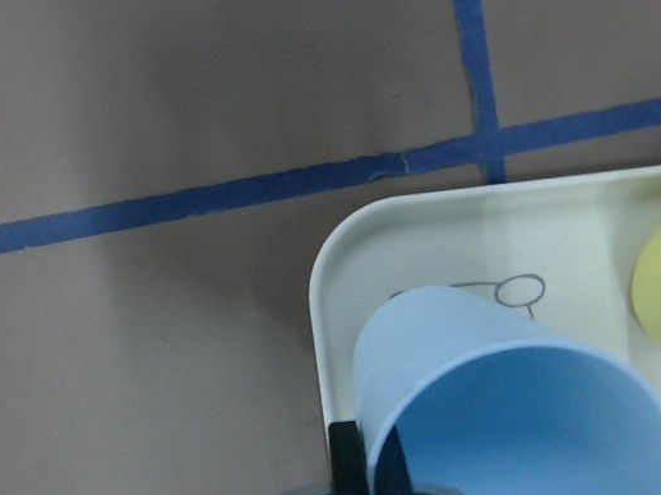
From point (411, 21) to the cup seen at (518, 436) it is 14.3 centimetres.
The depth of the cup seen at (518, 436) is 18.8 centimetres.
The estimated depth of point (411, 21) from the camera is 20.6 centimetres.
Relative to the camera, point (522, 283) sits at a depth of 22.1 centimetres.
Looking through the camera, point (383, 51) is about 20.6 centimetres away.
The front-to-back separation from point (54, 56) back to point (629, 325) is 3.3 centimetres.
